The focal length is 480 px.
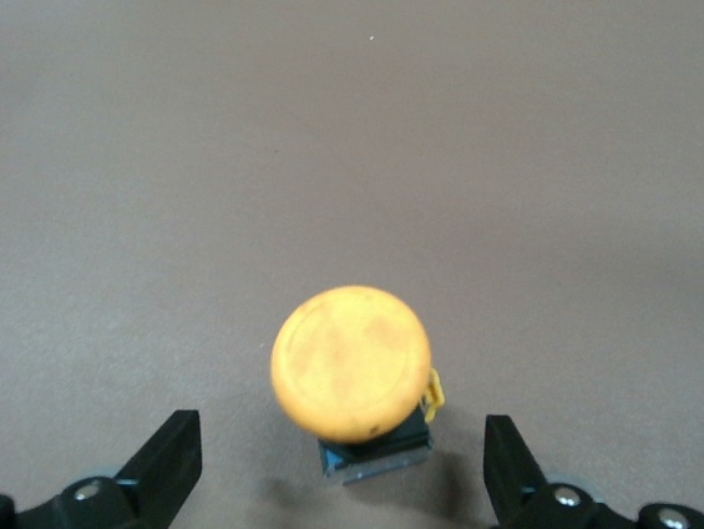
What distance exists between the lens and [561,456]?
0.162m

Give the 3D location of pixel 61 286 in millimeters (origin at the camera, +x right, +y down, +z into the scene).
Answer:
(-134, 10, 229)

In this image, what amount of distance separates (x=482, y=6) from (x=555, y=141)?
12.9cm

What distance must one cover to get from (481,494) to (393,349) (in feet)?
0.274

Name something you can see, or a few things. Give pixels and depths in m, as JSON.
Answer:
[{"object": "button", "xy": [353, 366], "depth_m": 0.108}]

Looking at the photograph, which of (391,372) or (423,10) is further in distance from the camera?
(423,10)

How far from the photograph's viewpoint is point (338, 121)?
0.874ft

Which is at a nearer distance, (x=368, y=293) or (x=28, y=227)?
(x=368, y=293)

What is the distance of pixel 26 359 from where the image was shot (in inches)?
8.27

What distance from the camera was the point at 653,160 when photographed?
8.88 inches

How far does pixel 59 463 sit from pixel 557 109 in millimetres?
278

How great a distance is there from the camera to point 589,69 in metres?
0.265

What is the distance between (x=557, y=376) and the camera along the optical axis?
6.95 inches

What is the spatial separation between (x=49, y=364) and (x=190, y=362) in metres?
0.062

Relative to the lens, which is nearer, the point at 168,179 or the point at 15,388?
the point at 15,388

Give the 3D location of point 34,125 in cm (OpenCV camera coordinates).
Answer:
(-19.1, -8.4, 29.7)

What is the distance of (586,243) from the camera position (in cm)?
20.6

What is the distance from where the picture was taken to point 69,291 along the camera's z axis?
227mm
